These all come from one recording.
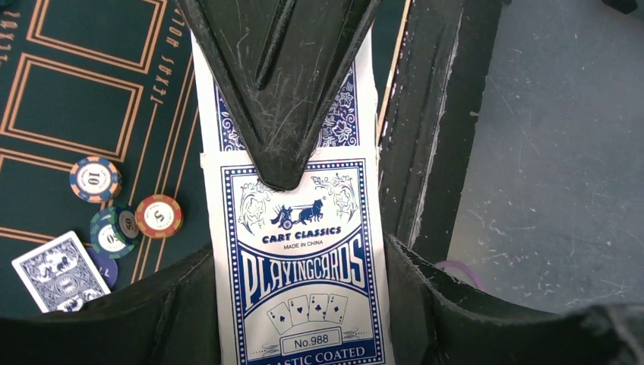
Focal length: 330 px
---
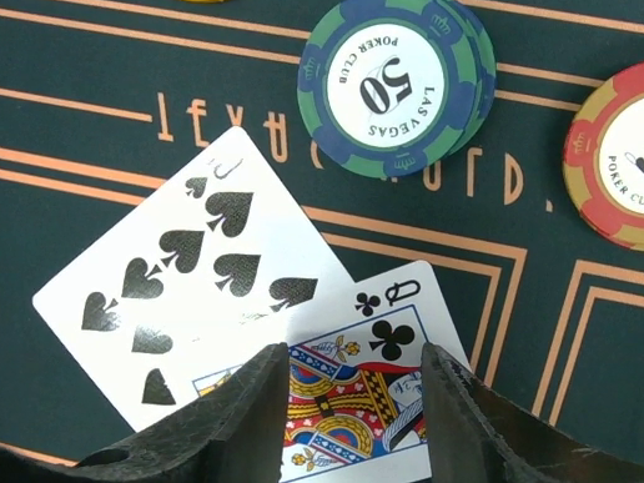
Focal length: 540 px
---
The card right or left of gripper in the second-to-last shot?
Left.
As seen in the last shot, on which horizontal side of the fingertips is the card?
Left.
